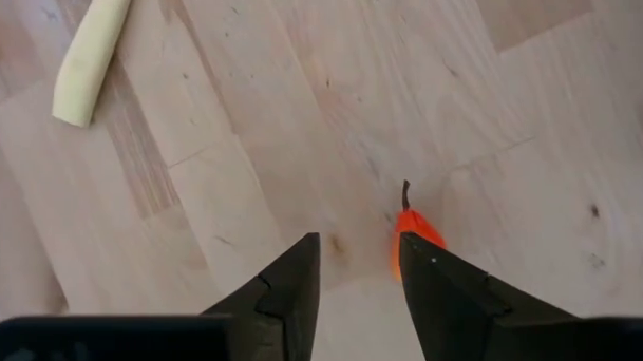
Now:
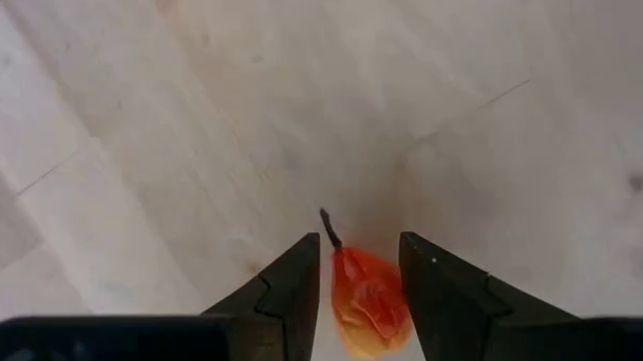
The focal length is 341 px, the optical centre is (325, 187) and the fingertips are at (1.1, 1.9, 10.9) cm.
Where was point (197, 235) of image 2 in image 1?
[298, 212]
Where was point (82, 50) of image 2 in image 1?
[240, 77]
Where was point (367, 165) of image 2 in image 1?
[424, 178]
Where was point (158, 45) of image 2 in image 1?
[294, 81]
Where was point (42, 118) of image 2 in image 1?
[200, 116]
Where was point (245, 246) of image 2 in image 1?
[331, 224]
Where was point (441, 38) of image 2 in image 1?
[481, 104]
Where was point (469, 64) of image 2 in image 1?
[497, 123]
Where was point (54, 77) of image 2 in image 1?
[216, 90]
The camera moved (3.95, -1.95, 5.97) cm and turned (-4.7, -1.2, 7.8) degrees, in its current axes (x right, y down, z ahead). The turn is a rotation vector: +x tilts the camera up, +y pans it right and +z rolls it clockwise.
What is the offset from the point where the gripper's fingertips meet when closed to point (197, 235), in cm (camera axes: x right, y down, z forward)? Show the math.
Match in image 1: (298, 212)
Lens distortion: small
Corrected for the turn = (298, 212) rotated by (4.7, 1.2, -7.8) degrees = (307, 187)
Shift in x = 307 − 197 = 110 px
Pixels from centre = 307 − 325 = -18 px
Depth = (focal length × move right − pixels from centre × move ahead) / shift = (341 × 3.95 − (-18) × 5.97) / 110 = (1346.95 − (-107.46)) / 110 = 1454.41 / 110 = 13.2 cm
Right of the camera = (x − centre x) × depth / focal length = (197 − 325) × 13.2 / 341 = -5.0 cm
Down from the camera = (y − centre y) × depth / focal length = (235 − 187) × 13.2 / 341 = 1.9 cm
Offset = (right, down, depth) − fingertips = (-5.0, 1.9, 13.2) − (1.1, 1.9, 10.9) = (-6.1, 0.0, 2.3) cm
If I closed now, would that point be between the fingertips? no
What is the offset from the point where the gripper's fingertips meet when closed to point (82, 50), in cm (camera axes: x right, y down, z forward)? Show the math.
Match in image 1: (240, 77)
Lens distortion: small
Corrected for the turn = (240, 77) rotated by (4.7, 1.2, -7.8) degrees = (229, 59)
Shift in x = 229 − 82 = 147 px
Pixels from centre = 229 − 325 = -96 px
Depth = (focal length × move right − pixels from centre × move ahead) / shift = (341 × 3.95 − (-96) × 5.97) / 147 = (1346.95 − (-573.12)) / 147 = 1920.07 / 147 = 13.1 cm
Right of the camera ≈ -9.5 cm
Down from the camera ≈ -5.4 cm
Offset = (right, down, depth) − fingertips = (-9.5, -5.4, 13.1) − (1.1, 1.9, 10.9) = (-10.6, -7.3, 2.2) cm
If I closed now, would that point be between the fingertips? no
